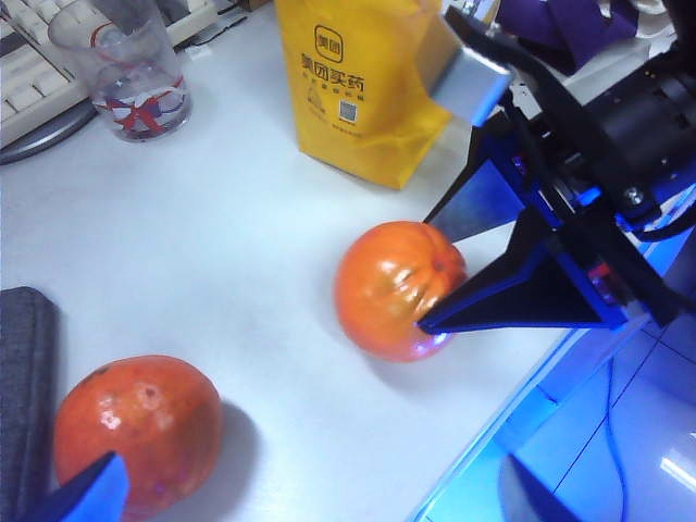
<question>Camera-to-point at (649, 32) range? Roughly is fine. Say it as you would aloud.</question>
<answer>Forty-three centimetres</answer>
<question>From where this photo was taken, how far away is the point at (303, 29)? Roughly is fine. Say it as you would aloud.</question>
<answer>Twenty-nine centimetres</answer>
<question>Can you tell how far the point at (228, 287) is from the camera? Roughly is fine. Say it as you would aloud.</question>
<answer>Thirty-four centimetres</answer>
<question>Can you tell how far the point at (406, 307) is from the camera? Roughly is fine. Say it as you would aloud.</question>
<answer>Twenty-four centimetres</answer>
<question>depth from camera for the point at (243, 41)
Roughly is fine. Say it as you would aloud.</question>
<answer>Forty-nine centimetres</answer>
